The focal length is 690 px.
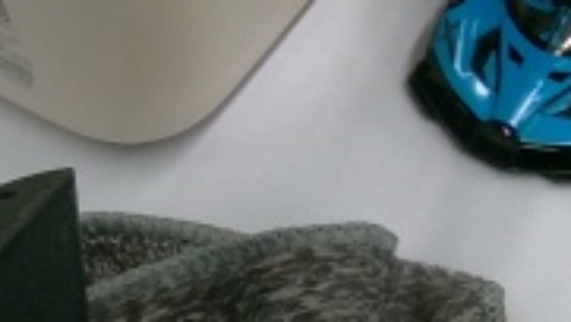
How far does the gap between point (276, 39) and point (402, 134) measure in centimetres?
5.5

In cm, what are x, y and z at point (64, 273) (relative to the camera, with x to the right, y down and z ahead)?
(-2.9, 1.5, 9.1)

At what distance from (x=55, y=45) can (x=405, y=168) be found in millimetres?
107

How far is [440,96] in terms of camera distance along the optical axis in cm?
21.3

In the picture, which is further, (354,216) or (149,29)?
(354,216)

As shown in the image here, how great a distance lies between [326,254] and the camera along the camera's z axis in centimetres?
14.7

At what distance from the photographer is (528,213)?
0.203m

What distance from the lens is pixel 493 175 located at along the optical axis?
0.210m

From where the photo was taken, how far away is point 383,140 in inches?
8.45

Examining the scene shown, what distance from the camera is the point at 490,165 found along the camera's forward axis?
0.212m

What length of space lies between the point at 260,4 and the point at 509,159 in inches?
3.44

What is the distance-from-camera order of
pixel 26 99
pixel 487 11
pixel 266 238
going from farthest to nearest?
pixel 487 11
pixel 26 99
pixel 266 238

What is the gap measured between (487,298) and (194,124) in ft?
0.308

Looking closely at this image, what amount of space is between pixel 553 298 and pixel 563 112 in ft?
0.177

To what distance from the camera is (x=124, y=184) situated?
201 mm

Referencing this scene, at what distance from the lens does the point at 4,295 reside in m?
0.076

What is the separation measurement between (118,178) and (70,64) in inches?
1.87

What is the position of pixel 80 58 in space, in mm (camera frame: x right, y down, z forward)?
(-48, -24, 161)

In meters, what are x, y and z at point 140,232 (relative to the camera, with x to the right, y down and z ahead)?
(-0.035, 0.017, 0.168)

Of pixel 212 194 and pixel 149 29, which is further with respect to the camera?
pixel 212 194

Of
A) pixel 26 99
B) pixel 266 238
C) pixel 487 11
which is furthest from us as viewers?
pixel 487 11

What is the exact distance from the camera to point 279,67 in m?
0.228

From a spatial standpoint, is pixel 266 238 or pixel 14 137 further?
pixel 14 137
